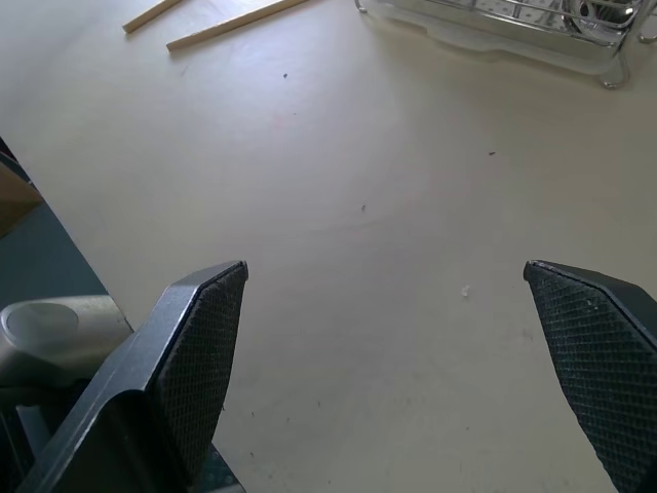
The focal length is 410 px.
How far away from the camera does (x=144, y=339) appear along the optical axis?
66 millimetres

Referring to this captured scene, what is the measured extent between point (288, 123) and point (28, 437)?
0.905 feet

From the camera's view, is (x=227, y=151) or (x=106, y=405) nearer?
(x=106, y=405)

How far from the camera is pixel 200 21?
14.85 inches

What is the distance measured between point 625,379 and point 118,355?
8.3 cm

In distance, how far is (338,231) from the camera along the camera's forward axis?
0.221 metres

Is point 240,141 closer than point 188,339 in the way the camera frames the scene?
No

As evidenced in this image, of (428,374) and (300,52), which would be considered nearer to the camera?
(428,374)

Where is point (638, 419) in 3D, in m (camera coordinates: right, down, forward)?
(0.050, 0.028, 0.064)

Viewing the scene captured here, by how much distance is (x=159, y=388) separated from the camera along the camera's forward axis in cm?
5.8

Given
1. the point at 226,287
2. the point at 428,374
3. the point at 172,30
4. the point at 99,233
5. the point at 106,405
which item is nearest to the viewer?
the point at 106,405

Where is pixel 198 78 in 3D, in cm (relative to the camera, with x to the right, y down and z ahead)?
(-10.1, -13.7, 32.7)

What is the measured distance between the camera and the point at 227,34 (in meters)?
0.353

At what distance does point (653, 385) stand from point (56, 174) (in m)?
0.360

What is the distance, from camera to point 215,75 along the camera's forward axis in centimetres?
32.5

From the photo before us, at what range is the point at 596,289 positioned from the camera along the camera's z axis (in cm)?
7.7

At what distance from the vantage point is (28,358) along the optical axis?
36.1 cm

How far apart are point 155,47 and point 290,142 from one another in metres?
0.201

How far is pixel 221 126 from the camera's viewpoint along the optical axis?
29.0 cm

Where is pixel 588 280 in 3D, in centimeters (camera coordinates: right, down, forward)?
(5.3, 0.7, 8.0)

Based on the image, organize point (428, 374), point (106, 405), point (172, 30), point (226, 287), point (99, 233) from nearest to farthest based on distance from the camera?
point (106, 405)
point (226, 287)
point (428, 374)
point (99, 233)
point (172, 30)

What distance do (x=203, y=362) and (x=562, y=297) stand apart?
0.247 feet
